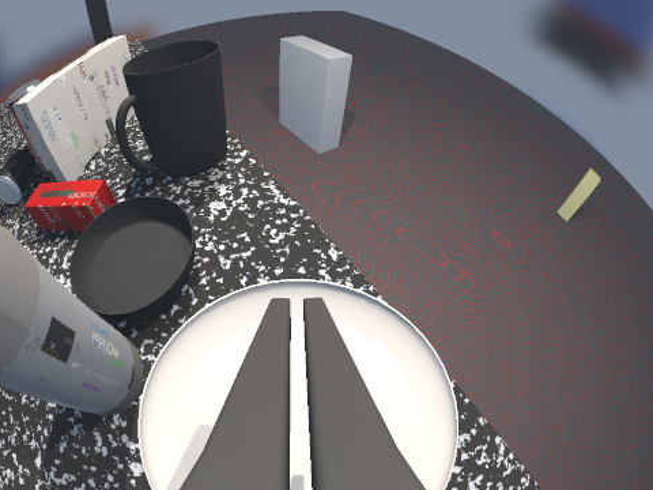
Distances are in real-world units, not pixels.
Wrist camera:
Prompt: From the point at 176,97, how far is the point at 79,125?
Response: approximately 183mm

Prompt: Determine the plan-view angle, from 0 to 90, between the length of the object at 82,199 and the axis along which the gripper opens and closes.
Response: approximately 3°

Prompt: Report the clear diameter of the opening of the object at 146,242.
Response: approximately 116mm

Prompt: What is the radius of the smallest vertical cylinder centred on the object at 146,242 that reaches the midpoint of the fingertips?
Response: approximately 158mm

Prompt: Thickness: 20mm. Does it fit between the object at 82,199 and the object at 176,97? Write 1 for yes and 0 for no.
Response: 1

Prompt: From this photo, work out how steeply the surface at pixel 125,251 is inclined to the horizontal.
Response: approximately 0°

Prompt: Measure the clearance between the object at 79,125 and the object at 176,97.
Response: approximately 101mm

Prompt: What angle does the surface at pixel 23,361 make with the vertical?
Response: approximately 0°

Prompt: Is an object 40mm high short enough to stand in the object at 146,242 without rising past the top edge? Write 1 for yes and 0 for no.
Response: 0

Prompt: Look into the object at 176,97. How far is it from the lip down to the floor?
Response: approximately 120mm

